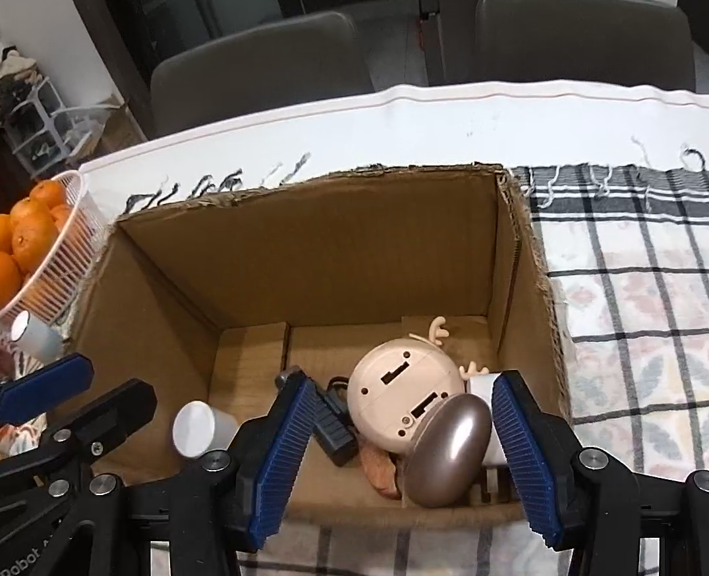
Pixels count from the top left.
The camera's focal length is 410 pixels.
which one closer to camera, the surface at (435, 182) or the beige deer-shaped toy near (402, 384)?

surface at (435, 182)

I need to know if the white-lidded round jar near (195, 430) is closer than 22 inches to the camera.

Yes.

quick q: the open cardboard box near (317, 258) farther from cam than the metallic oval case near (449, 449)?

Yes.

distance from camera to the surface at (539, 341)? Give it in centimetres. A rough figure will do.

14

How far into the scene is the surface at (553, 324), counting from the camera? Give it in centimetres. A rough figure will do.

12

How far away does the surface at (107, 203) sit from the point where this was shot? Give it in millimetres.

532

